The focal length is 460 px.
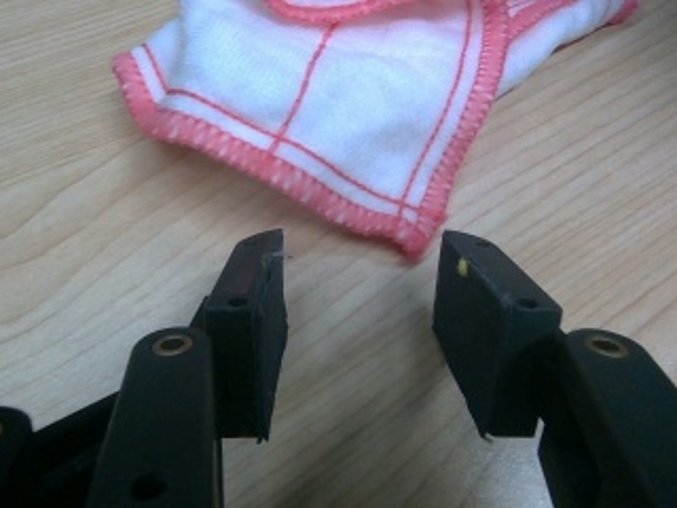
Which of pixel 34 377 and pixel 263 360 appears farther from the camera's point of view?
pixel 34 377

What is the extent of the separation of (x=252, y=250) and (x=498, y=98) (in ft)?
0.321

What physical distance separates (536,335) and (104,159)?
4.73 inches

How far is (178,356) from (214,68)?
6.9cm

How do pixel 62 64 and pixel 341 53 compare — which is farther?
pixel 62 64

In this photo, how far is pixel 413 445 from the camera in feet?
0.319

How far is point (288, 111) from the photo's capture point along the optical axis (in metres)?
0.106

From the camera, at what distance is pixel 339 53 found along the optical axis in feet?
0.378

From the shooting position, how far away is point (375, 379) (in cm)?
10.3

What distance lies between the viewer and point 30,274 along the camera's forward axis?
0.111 metres

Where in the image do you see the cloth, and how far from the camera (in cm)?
(348, 96), 11.1 cm

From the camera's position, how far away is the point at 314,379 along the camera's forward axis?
103mm

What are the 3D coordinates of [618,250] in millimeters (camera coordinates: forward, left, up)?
(121, -72, 1)

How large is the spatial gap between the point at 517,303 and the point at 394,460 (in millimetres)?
47

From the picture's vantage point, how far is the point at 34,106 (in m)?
0.137

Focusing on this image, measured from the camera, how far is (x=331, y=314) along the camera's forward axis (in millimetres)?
110

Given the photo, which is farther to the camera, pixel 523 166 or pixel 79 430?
pixel 523 166

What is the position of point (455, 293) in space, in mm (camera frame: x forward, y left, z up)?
(86, -22, -7)
